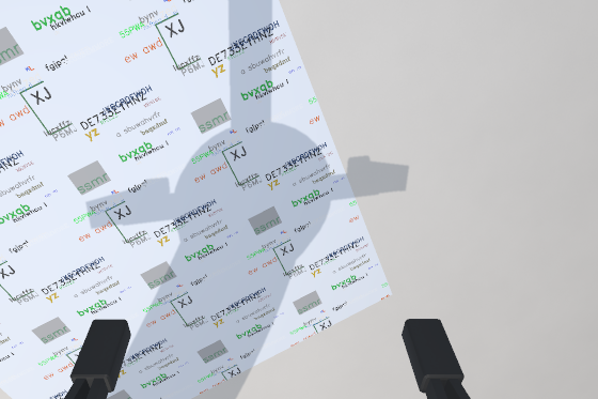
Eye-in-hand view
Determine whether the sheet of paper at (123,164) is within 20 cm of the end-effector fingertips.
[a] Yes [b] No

[a] Yes

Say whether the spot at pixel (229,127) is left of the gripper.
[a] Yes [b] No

[a] Yes

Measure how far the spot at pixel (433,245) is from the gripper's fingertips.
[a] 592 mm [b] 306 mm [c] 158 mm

[c] 158 mm

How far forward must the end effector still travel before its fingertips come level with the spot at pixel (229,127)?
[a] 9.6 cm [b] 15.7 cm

[a] 9.6 cm

